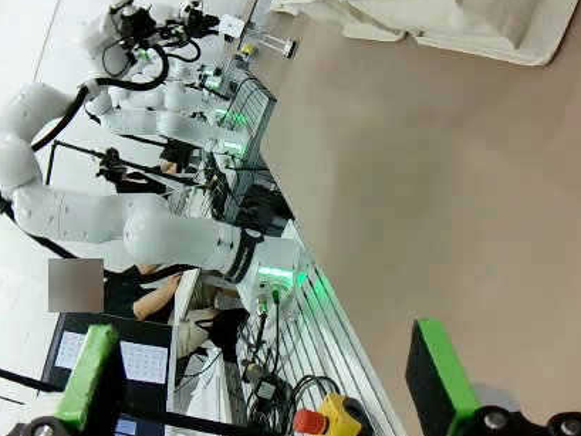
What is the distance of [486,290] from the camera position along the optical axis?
394mm

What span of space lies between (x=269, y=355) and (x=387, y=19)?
84.3cm

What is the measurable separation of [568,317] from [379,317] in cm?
24.2

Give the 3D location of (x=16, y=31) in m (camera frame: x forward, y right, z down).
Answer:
(3.948, -2.443, -1.660)

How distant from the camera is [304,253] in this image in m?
1.147

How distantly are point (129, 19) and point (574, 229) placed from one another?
103.0cm

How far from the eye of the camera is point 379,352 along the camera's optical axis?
0.503 meters

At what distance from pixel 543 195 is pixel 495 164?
0.073 m

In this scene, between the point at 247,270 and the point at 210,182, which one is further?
the point at 210,182

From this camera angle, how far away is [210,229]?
3.617 feet

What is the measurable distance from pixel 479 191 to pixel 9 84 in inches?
185.11

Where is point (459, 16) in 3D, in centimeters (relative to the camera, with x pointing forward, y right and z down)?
(38.2, 13.9, -16.3)

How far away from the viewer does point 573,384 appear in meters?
0.285

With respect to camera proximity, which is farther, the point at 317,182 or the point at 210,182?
the point at 210,182

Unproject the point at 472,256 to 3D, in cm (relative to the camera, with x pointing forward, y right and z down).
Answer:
(42.2, 15.6, 3.3)

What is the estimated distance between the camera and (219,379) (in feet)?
4.557

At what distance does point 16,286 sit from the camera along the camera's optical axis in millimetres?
3796

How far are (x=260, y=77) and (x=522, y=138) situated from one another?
2.257m

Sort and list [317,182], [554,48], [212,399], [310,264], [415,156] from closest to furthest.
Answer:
[554,48] → [415,156] → [317,182] → [310,264] → [212,399]

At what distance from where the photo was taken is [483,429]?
0.096 meters

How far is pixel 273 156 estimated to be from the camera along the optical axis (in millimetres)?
1102

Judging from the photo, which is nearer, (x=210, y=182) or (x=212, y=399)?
(x=212, y=399)

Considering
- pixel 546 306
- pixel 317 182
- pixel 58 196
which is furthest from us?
pixel 58 196
